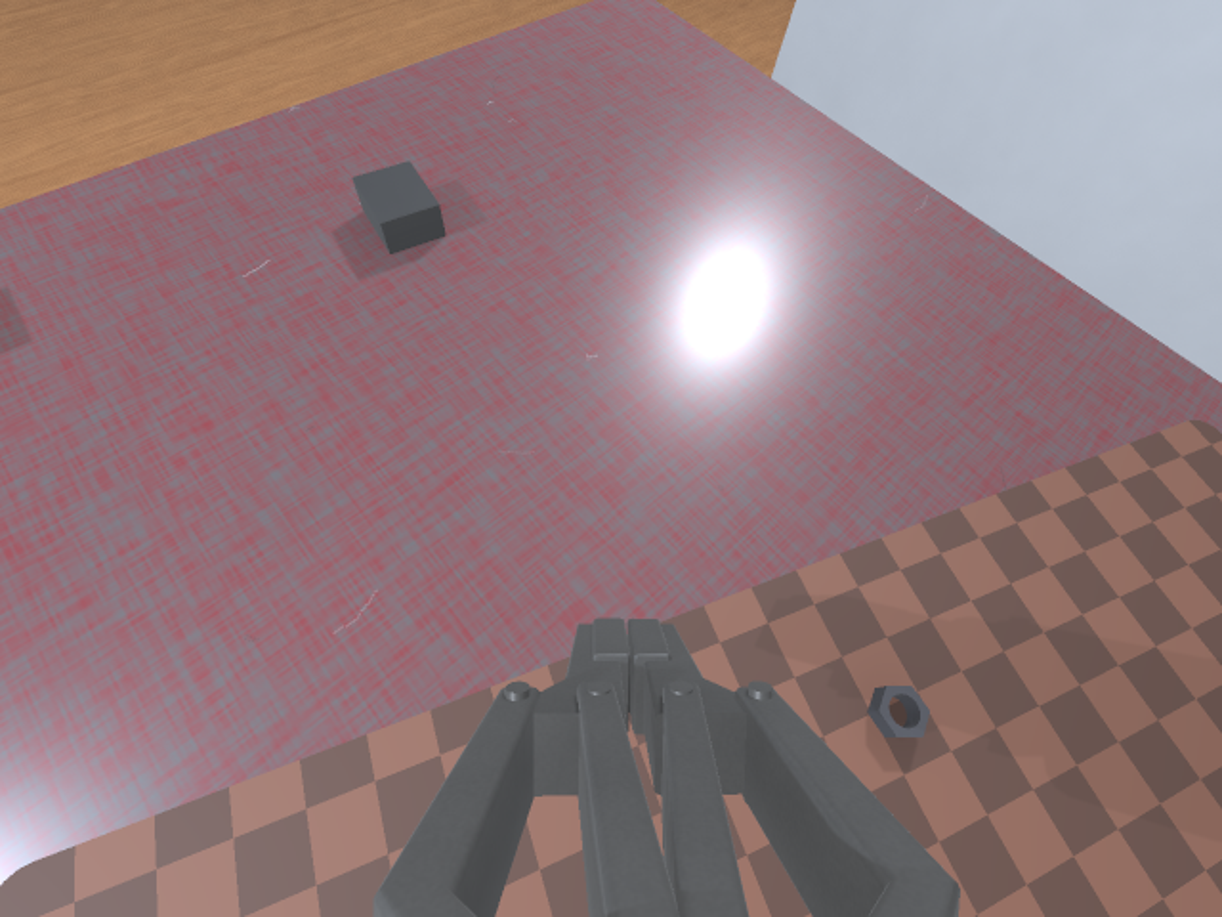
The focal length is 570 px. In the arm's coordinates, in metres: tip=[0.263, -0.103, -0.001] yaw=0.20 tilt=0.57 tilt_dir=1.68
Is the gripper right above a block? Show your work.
Block: pixel (400, 207)
Where the gripper would land: (606, 679)
Offset right in the image ~ -0.097 m
Offset up in the image ~ 0.205 m
Image right, in the arm's axes = (cos(yaw), sin(yaw)) = (cos(0.20), sin(0.20)) = (0.980, 0.199)
Image up, in the arm's axes = (-sin(yaw), cos(yaw)) = (-0.199, 0.980)
Move = offset right * image right + offset up * image up = -0.097 * (0.980, 0.199) + 0.205 * (-0.199, 0.980) = (-0.136, 0.182) m
New position = tip + move = (0.263, -0.103) + (-0.136, 0.182) = (0.127, 0.079) m
Distance to move = sqrt((-0.136)**2 + 0.182**2) = 0.227 m
Lined up (within 0.02 m)? 0.227 >= 0.02, so no
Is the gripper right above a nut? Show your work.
Nut: pixel (911, 707)
Where the gripper would land: (606, 679)
Offset right in the image ~ 0.107 m
Offset up in the image ~ -0.010 m
Image right, in the arm's axes = (cos(yaw), sin(yaw)) = (cos(0.20), sin(0.20)) = (0.980, 0.199)
Image up, in the arm's axes = (-sin(yaw), cos(yaw)) = (-0.199, 0.980)
Move = offset right * image right + offset up * image up = 0.107 * (0.980, 0.199) + (-0.010) * (-0.199, 0.980) = (0.107, 0.011) m
New position = tip + move = (0.263, -0.103) + (0.107, 0.011) = (0.370, -0.092) m
Distance to move = sqrt(0.107**2 + 0.011**2) = 0.108 m
Lined up (within 0.02 m)? 0.108 >= 0.02, so no
